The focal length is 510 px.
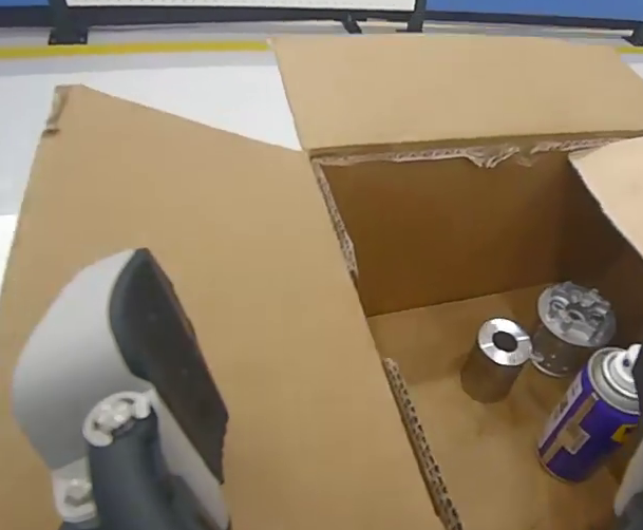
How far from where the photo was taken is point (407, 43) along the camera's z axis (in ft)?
1.210

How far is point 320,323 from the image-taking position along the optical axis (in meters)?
0.206

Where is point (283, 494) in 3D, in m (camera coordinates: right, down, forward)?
(-0.011, 0.070, 0.156)

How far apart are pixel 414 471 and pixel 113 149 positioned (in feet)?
0.623

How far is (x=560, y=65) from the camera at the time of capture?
1.222ft

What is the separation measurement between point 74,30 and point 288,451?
240.6cm

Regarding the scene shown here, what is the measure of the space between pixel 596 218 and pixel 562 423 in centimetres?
16.0

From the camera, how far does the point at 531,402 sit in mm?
353

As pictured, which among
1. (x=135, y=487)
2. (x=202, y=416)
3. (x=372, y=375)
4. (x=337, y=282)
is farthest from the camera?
(x=337, y=282)

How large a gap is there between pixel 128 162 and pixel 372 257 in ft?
0.626

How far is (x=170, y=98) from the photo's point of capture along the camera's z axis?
1.881 meters

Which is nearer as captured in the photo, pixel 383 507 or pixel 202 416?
pixel 202 416

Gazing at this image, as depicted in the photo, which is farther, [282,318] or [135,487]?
[282,318]

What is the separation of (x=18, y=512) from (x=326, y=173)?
0.229m

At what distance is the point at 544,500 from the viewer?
0.996 ft

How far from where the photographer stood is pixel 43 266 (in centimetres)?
18.7

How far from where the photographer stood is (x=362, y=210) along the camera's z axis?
1.136 ft

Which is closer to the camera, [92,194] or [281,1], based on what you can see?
[92,194]

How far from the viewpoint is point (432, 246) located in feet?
1.254

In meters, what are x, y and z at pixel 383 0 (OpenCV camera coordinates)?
(0.281, -1.218, 2.288)

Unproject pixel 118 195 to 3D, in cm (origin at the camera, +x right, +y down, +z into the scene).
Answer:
(-8.3, -2.9, 22.4)

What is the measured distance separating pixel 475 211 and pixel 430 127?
0.081m

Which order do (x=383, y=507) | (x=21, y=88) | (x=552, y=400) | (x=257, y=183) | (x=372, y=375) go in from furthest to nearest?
(x=21, y=88), (x=552, y=400), (x=257, y=183), (x=372, y=375), (x=383, y=507)
